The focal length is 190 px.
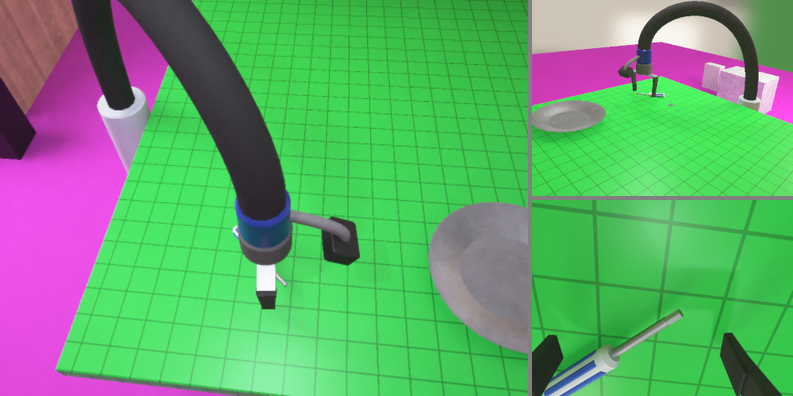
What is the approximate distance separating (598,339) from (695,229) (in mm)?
96

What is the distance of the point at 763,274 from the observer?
0.109m

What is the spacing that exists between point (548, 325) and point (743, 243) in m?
0.133

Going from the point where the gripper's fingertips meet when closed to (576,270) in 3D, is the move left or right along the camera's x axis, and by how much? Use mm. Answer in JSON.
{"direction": "left", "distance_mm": 37}

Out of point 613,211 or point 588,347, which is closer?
point 613,211

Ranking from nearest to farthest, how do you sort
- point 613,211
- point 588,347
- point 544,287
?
point 613,211
point 544,287
point 588,347

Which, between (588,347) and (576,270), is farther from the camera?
(588,347)

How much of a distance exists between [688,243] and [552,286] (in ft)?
0.278

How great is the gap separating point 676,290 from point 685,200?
48mm

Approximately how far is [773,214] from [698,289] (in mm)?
53

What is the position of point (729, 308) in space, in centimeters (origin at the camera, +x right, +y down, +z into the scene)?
(4.2, 0.7, 12.0)

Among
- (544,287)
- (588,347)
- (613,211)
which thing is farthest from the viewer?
(588,347)

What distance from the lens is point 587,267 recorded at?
0.360 feet

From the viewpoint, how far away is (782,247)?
0.102 m

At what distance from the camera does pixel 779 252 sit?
103 mm

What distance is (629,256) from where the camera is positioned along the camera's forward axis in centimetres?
10.6

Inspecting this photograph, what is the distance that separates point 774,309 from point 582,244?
0.394 feet

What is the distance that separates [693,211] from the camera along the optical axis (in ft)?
0.312

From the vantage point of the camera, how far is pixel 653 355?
139 millimetres

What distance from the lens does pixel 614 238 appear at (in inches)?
4.02

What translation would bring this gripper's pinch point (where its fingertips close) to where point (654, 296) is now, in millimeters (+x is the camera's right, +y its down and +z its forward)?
(8, -31, -5)

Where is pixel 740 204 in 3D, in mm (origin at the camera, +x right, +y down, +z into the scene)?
(38, -45, 93)

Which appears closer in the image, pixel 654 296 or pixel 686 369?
pixel 654 296

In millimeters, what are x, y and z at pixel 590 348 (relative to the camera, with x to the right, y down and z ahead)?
(-52, 37, 137)

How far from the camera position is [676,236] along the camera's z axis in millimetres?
101

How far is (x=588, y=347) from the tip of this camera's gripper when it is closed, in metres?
0.043

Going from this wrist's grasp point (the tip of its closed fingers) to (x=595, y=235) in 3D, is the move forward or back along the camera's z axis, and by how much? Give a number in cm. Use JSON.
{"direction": "back", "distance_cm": 2.1}
